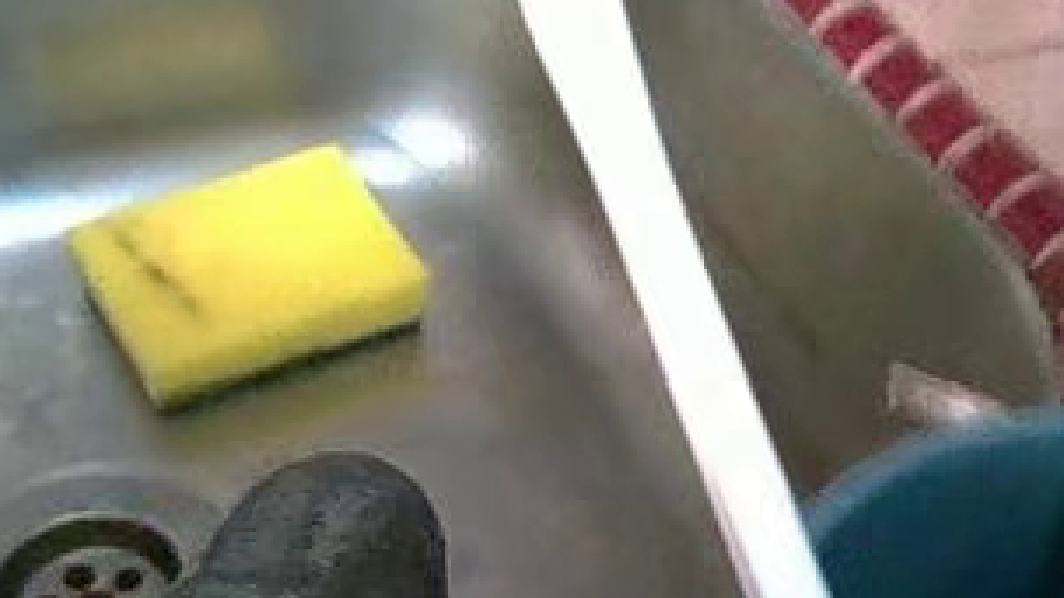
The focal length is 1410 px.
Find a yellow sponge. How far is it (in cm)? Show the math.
Pixel: (271, 264)
Opposite edges: (110, 320), (392, 224)
Span in the image = √((392 - 110)² + (320 - 224)²) = 298 px
True span ≈ 9.3 cm
Depth = focal length · true span / span in the image = 1410 · 9.3 / 298 = 44.0 cm
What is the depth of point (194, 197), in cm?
45.9
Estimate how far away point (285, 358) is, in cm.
44.6
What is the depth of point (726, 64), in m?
0.403
